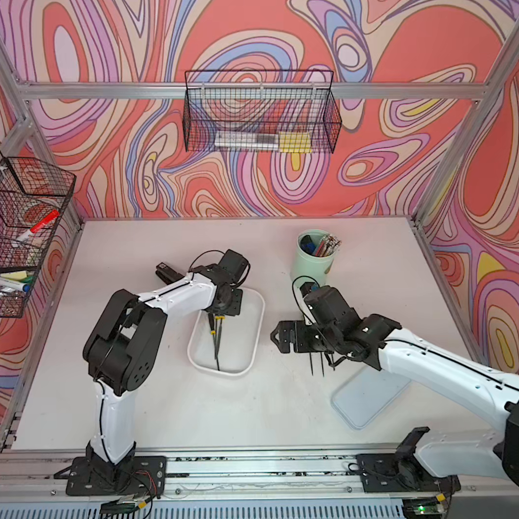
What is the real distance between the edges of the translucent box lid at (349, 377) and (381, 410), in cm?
9.6
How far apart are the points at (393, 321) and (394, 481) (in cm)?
38.9
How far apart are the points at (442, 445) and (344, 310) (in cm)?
26.4
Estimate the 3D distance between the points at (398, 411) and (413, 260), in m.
0.493
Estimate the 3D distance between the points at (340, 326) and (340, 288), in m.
0.433
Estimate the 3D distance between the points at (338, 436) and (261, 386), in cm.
20.3
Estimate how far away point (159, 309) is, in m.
0.550
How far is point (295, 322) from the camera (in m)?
0.742
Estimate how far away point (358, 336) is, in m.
0.603
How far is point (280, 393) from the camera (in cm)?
86.6
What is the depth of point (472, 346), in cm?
98.7
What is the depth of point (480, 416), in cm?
46.9
